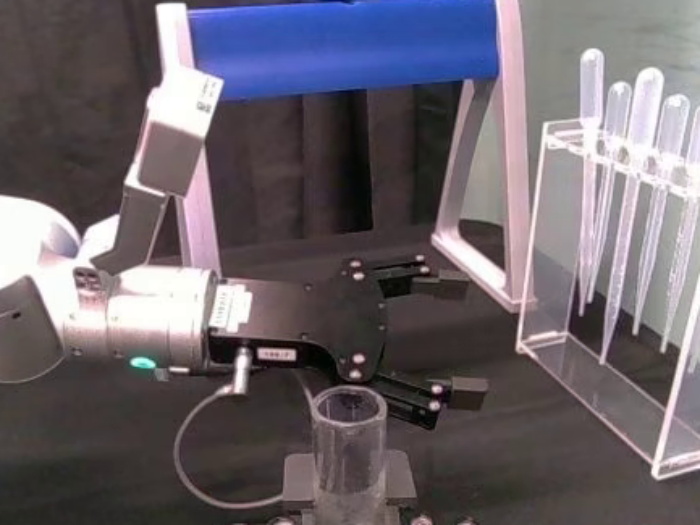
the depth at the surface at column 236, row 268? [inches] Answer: 26.5 in
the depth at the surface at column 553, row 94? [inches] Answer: 42.9 in
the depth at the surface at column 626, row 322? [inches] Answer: 22.1 in
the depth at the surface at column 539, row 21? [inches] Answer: 43.3 in
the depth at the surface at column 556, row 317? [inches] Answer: 20.9 in
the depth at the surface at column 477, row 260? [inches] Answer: 25.8 in
